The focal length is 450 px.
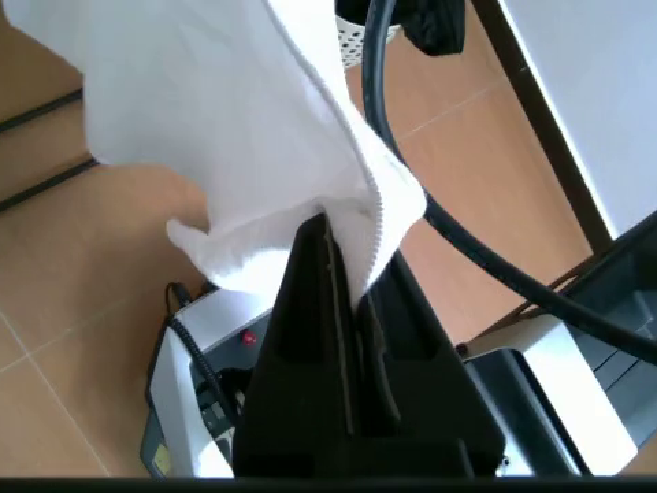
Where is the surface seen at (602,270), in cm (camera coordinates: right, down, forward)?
(24.7, 2.1, 41.4)

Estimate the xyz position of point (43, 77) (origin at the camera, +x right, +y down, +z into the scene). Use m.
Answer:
(-0.687, -0.408, 1.040)

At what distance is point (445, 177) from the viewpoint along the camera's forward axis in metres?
1.423

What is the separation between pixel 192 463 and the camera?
884 millimetres

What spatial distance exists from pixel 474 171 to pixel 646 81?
0.490 metres

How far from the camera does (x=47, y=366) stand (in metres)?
1.018

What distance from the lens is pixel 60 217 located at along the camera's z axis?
3.420 feet

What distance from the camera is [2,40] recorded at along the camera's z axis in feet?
3.318

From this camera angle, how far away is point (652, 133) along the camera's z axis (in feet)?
4.226

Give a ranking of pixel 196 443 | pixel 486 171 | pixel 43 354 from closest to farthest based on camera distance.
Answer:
pixel 196 443 < pixel 43 354 < pixel 486 171

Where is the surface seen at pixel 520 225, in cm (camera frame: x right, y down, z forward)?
(63.1, -7.1, 150.7)

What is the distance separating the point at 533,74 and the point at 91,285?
145.2cm

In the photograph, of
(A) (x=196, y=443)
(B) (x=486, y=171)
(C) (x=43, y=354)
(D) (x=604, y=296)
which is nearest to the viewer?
(D) (x=604, y=296)

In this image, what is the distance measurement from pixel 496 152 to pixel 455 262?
1.311 ft

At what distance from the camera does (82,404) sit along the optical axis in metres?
1.041

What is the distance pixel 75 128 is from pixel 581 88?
1.423m

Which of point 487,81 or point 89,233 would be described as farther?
point 487,81

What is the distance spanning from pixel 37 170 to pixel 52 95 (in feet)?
0.616

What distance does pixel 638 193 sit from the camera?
4.622ft

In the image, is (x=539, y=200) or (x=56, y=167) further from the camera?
(x=539, y=200)

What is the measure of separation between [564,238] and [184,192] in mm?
1256

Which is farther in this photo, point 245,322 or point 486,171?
point 486,171

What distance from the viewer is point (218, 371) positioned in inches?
36.53
